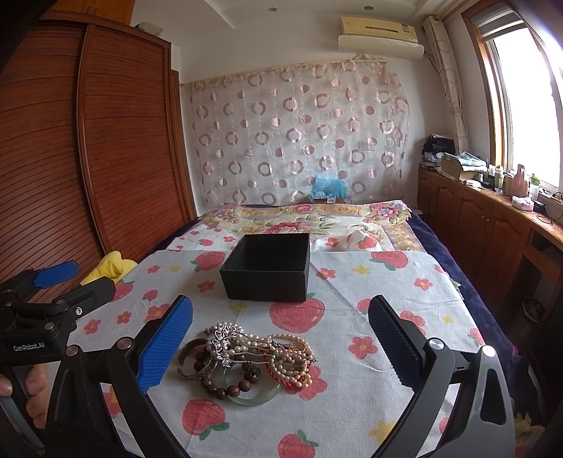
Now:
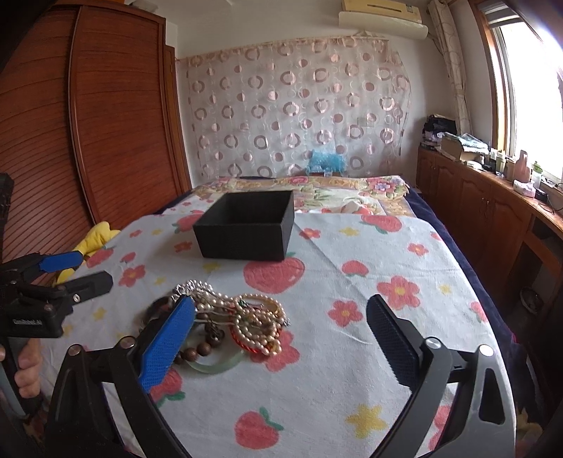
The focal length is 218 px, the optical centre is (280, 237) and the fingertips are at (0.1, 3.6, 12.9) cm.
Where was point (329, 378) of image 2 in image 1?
[353, 402]
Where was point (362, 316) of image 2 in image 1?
[377, 349]
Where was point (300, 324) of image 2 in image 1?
[325, 359]
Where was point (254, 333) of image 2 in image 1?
[288, 369]
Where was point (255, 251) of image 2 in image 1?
[279, 293]
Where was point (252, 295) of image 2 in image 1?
[281, 335]
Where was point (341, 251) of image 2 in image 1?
[356, 289]
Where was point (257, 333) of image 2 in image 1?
[290, 369]
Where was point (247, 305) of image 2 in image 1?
[278, 345]
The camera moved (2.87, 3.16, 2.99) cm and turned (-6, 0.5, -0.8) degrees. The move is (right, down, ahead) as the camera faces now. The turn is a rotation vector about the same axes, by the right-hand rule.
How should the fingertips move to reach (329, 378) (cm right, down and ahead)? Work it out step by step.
Same point in image 1: (353, 402)
Lens distortion: too large to triangulate
Depth ≈ 15.0 cm
Right of the camera ≈ 4.1 cm
Down from the camera ≈ 11.8 cm
From the fingertips = (right, down, depth) − fingertips = (4.1, 11.8, 15.0) − (0.1, 3.6, 12.9) = (4.0, 8.2, 2.1) cm
Between the fingers? no
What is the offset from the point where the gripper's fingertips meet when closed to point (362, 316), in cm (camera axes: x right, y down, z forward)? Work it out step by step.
Same point in image 1: (377, 349)
Lens distortion: too large to triangulate
Depth ≈ 20.2 cm
Right of the camera ≈ 8.4 cm
Down from the camera ≈ 8.1 cm
From the fingertips = (right, down, depth) − fingertips = (8.4, 8.1, 20.2) − (0.1, 3.6, 12.9) = (8.3, 4.5, 7.3) cm
Between the fingers? no
